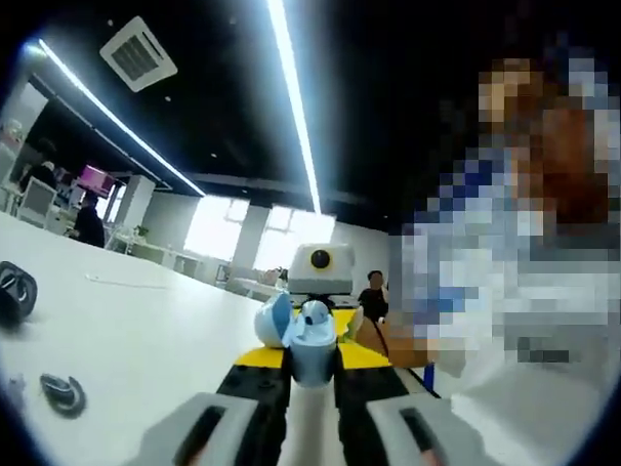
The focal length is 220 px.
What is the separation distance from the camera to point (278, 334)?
96mm

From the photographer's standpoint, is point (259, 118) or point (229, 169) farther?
point (229, 169)

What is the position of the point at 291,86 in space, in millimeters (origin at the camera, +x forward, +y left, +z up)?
(1681, 177, 1371)

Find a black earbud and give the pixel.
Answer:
[60,393]

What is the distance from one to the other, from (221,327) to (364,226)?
4708 mm

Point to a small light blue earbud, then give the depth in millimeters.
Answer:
(314, 312), 114 millimeters

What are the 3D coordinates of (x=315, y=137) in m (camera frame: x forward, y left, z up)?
(2.755, -0.062, 1.301)

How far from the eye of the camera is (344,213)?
15.351ft

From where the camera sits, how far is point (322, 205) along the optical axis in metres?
4.586

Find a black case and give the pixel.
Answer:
(9,290)

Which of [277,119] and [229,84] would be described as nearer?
[229,84]

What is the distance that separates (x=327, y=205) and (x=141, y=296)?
4306 mm

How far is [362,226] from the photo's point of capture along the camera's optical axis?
4.869 metres

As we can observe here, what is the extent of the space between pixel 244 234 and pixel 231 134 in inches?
95.72

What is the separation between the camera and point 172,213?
495.6cm

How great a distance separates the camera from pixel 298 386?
0.764ft

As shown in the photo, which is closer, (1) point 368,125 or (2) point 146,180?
(1) point 368,125

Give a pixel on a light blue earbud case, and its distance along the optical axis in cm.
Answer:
(313,352), 9.5 cm

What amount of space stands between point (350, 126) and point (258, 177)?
2.247m

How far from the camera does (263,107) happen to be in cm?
227.8

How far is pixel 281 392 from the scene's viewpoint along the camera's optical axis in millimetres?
62
